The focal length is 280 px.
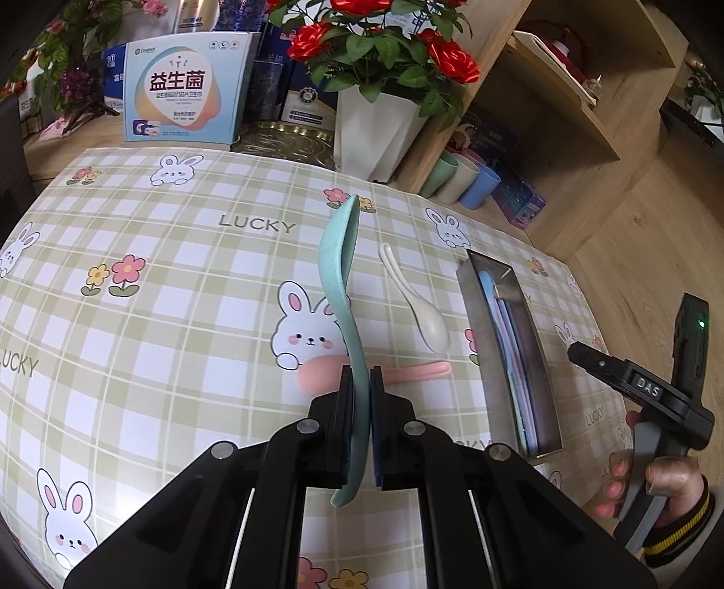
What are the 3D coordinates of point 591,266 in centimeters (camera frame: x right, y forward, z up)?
(63.2, 56.1, 9.5)

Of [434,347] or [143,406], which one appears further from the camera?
[434,347]

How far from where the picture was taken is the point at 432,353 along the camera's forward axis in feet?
0.939

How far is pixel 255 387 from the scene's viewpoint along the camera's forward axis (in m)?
0.205

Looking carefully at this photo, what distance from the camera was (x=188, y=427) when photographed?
16.6 centimetres

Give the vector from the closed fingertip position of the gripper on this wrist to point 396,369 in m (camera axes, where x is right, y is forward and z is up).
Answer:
(0.035, 0.128, -0.030)

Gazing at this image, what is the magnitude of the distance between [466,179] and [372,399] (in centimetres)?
55.1

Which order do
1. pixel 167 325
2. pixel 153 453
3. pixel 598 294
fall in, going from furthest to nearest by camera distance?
1. pixel 598 294
2. pixel 167 325
3. pixel 153 453

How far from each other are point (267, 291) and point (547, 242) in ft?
2.260

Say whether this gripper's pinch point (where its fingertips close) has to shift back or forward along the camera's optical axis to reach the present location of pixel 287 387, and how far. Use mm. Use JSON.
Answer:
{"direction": "forward", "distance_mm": 84}

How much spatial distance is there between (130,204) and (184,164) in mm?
117

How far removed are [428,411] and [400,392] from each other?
34 millimetres

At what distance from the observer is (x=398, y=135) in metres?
0.396

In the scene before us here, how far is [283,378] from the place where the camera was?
0.717 feet

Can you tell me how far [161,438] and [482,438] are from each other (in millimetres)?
293

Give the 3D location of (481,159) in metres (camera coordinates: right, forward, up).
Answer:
(0.302, 0.584, 0.353)

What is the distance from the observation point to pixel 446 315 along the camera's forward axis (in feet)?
1.079

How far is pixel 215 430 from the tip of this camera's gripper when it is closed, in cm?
13.2

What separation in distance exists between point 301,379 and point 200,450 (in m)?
0.103

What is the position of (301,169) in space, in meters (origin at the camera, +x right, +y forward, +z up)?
(-0.095, 0.408, 0.213)

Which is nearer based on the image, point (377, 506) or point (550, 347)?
point (377, 506)

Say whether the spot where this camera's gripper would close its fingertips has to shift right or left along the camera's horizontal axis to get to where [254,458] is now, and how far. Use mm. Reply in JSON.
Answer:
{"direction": "left", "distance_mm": 31}

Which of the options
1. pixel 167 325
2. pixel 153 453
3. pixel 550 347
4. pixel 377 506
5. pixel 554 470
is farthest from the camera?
pixel 550 347

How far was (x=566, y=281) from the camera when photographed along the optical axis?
22.52 inches

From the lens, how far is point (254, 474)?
0.215 feet

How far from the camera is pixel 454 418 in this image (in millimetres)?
249

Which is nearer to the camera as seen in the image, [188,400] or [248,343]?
[188,400]
